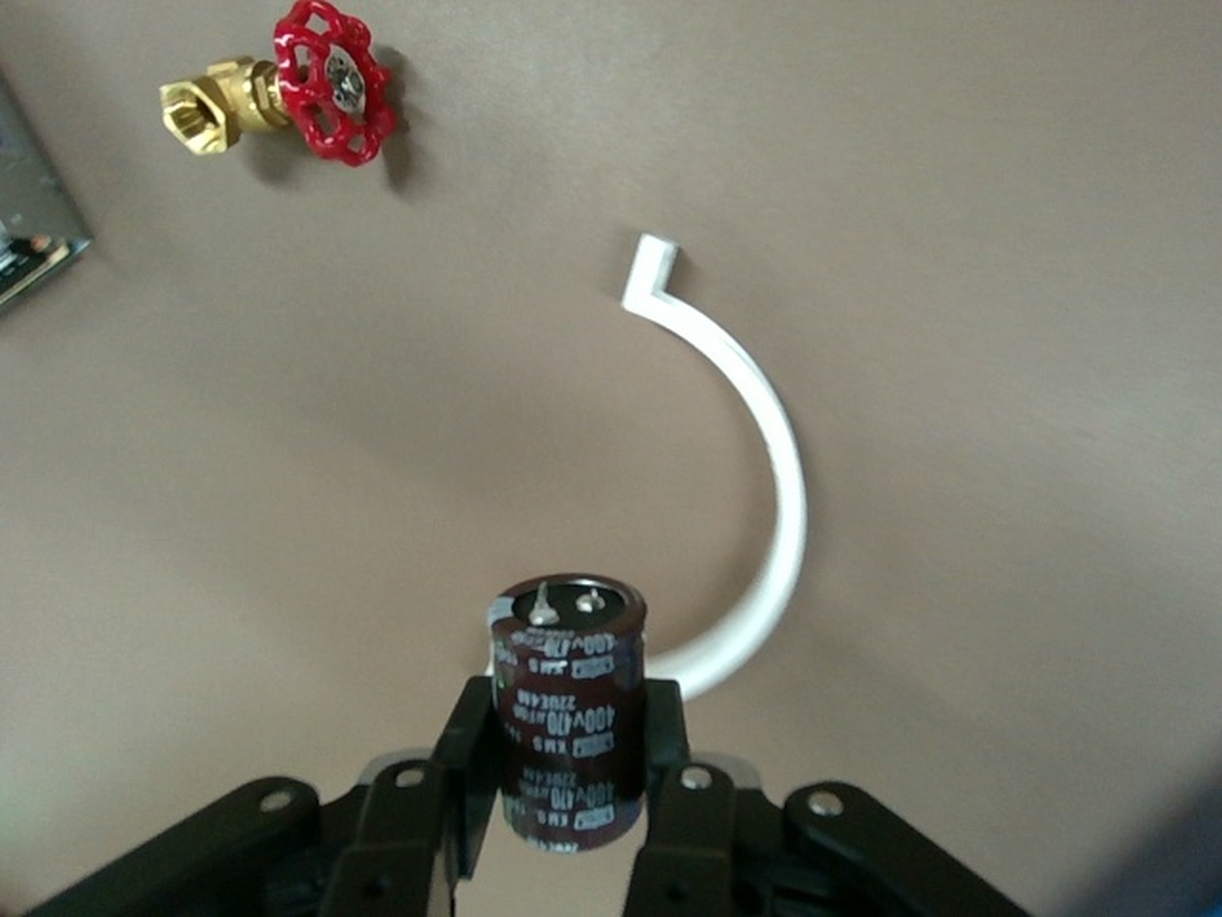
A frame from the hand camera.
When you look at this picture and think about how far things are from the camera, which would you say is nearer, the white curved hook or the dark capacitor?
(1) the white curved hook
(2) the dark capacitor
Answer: (2)
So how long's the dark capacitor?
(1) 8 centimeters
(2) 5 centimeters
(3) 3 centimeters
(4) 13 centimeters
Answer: (2)
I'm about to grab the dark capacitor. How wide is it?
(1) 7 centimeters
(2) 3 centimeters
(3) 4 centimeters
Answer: (2)
